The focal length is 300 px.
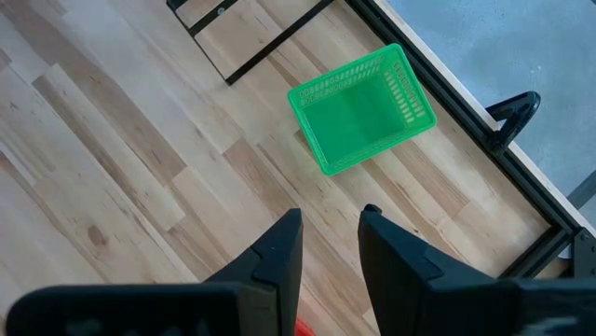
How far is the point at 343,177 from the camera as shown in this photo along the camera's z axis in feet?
1.374

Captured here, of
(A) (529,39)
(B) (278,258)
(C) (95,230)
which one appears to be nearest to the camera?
(B) (278,258)

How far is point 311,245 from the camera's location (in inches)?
16.20

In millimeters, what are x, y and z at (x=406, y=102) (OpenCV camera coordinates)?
(136, -88, 398)

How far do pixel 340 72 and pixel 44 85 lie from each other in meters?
0.404

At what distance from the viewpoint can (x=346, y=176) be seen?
1.375 ft

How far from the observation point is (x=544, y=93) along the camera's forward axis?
1267 mm

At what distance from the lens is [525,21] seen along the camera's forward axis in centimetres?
128.4

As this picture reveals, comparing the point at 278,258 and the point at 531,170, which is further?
the point at 531,170

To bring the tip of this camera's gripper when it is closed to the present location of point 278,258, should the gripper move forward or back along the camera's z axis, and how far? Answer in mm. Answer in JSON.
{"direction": "back", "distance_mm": 41}

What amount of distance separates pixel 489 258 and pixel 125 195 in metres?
0.509

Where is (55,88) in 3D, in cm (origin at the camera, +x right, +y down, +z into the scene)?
(-34.2, -11.1, 41.1)

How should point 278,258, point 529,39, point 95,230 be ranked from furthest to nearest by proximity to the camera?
point 529,39 > point 95,230 > point 278,258

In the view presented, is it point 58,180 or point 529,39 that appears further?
point 529,39

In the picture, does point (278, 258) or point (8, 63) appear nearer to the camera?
point (278, 258)

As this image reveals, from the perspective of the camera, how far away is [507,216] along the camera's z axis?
42.5 centimetres

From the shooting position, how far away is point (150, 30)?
42.0cm

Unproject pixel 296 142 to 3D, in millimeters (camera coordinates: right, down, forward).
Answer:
(-10, -37, 419)

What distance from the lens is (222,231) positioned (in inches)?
16.05

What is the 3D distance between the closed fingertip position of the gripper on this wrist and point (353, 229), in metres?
0.318

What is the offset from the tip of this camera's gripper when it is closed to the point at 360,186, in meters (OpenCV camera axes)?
(0.069, 0.005, 0.310)

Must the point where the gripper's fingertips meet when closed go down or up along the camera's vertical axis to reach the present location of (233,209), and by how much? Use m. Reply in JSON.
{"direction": "down", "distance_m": 0.036}

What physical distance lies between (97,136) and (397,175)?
1.366ft

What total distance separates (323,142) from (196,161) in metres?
0.175

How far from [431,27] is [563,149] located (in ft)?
2.482

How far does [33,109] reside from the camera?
1.338ft
